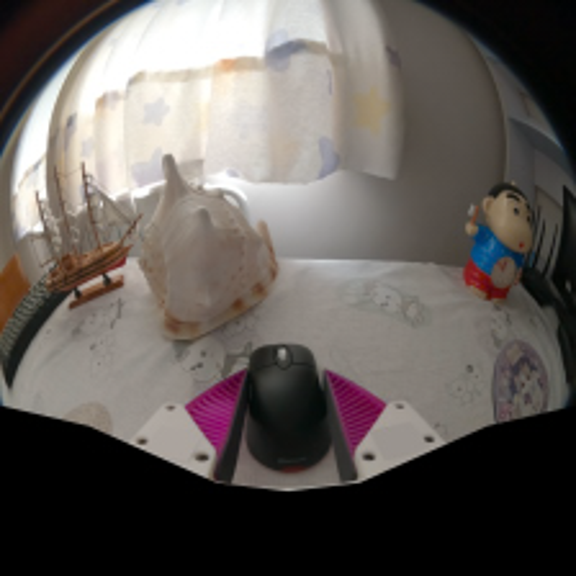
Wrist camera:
How far off is pixel (x=302, y=299) from whoever took this picture (millimeters)? No need to be exact. 298
How far off is pixel (x=376, y=294) from whoever took this picture (millimeters)? No need to be exact. 307
Give the depth of pixel (x=333, y=402) relative to the camera. (Unit: millimeters) No need to be exact. 111
What depth would a depth sensor at the camera report for pixel (x=219, y=299) (millimeters)? No need to be exact. 232
Measure how far pixel (x=219, y=299) and pixel (x=258, y=477) are from each other. (Unit: millimeters) No need to be exact. 178
Give me the depth of pixel (x=258, y=477). (Unit: millimeters) No need to be exact. 124
